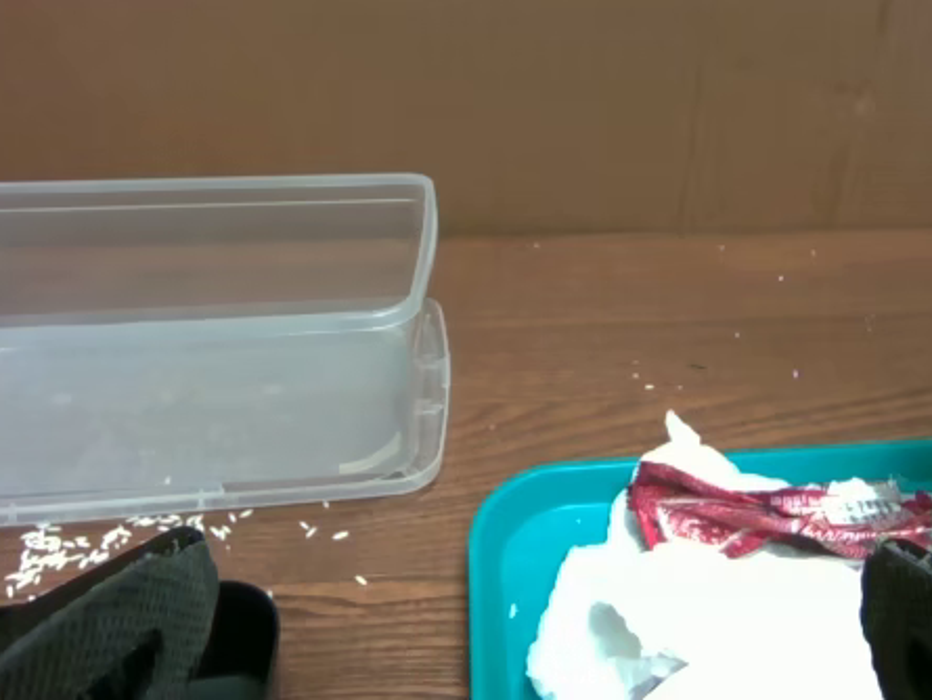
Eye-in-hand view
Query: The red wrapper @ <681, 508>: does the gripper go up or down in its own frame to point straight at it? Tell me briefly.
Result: Move the gripper down.
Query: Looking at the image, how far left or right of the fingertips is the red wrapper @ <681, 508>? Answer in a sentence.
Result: Measured sideways from the fingers, the position of the red wrapper @ <681, 508> is 60 millimetres to the right.
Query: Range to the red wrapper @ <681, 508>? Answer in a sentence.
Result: Measured from the camera, the red wrapper @ <681, 508> is 296 millimetres away.
